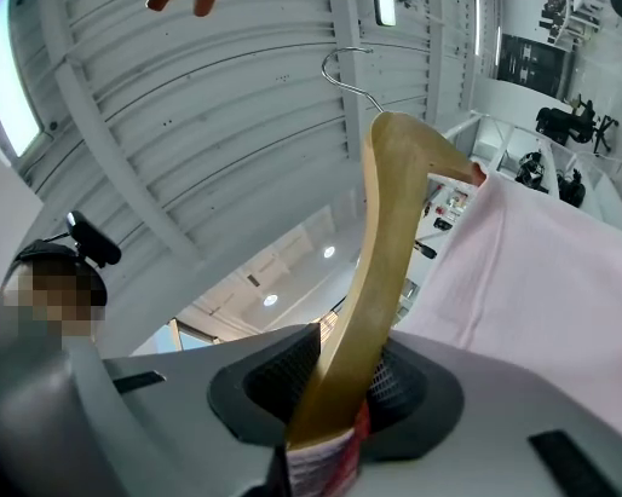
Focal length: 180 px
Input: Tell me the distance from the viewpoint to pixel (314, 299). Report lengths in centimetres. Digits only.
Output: 683
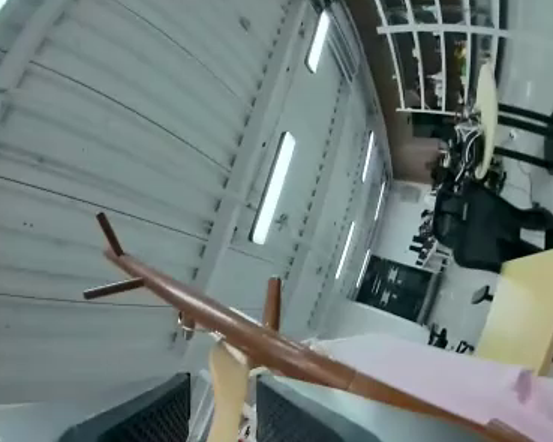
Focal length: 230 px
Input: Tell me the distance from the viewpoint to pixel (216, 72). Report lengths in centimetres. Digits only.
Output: 199
